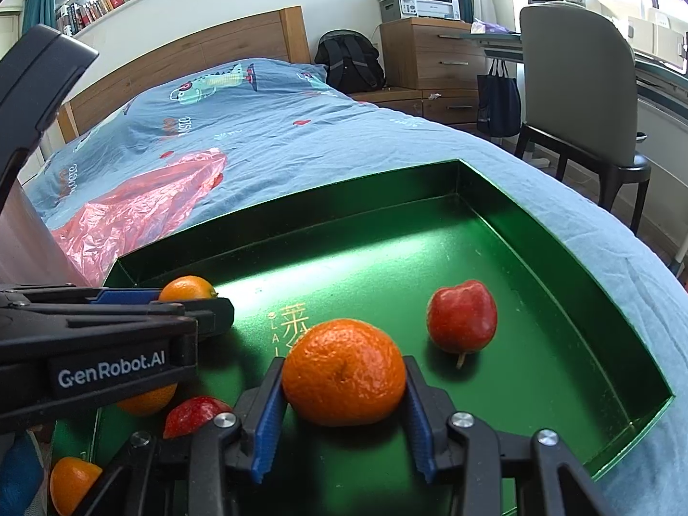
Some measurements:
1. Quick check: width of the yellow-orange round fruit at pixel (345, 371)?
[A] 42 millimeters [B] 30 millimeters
[A] 42 millimeters
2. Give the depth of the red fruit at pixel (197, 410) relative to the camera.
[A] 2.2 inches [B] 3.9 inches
[B] 3.9 inches
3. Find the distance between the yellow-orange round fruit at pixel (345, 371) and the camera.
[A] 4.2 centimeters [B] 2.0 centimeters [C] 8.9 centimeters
[C] 8.9 centimeters
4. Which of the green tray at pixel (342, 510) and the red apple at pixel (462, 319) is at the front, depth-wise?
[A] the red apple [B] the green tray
[B] the green tray
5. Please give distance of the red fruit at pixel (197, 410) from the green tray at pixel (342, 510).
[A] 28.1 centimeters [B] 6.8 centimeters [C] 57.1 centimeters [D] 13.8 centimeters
[B] 6.8 centimeters
